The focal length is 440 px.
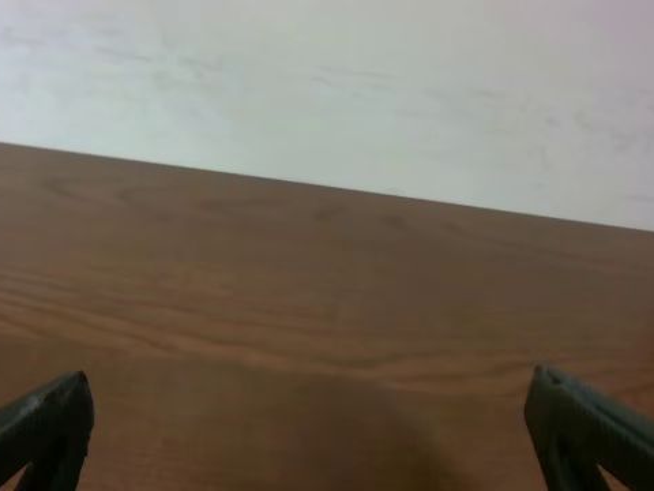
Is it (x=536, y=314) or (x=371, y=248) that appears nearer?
(x=536, y=314)

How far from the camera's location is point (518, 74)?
52.6cm

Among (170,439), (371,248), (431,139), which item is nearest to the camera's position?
(170,439)

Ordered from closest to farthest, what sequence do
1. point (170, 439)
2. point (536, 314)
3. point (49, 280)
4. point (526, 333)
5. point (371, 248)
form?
point (170, 439) → point (49, 280) → point (526, 333) → point (536, 314) → point (371, 248)

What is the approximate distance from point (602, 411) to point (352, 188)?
20.90 inches

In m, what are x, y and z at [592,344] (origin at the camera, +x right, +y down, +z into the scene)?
(0.234, 0.087, 0.400)

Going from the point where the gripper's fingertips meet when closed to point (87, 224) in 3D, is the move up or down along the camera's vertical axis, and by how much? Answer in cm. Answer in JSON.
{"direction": "up", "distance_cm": 5.6}

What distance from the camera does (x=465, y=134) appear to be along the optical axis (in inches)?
22.03

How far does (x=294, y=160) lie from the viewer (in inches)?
22.72

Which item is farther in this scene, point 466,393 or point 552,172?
point 552,172

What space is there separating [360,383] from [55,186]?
42.3cm

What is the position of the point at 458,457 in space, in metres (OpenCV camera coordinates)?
(0.083, 0.133, 0.282)

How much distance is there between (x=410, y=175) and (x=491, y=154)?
103 mm

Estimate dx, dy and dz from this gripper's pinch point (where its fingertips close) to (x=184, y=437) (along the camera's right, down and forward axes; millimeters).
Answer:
(-82, 82, 169)

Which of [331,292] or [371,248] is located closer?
[331,292]

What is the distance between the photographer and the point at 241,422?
0.914 feet

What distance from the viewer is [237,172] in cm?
58.9

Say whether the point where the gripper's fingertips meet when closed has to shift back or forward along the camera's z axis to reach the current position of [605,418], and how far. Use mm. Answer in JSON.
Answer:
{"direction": "back", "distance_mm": 21}

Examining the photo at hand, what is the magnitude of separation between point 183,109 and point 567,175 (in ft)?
1.65

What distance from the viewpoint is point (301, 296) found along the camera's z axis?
15.60 inches

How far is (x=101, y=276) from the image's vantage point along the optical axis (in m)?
0.38

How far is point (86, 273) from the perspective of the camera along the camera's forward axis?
378 millimetres

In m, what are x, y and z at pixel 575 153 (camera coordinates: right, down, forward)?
(0.316, -0.117, 0.575)

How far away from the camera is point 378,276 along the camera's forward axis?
44.2 cm

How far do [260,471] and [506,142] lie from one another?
19.05 inches

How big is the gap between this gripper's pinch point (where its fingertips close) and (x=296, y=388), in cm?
22.4

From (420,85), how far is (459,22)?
7.7 centimetres
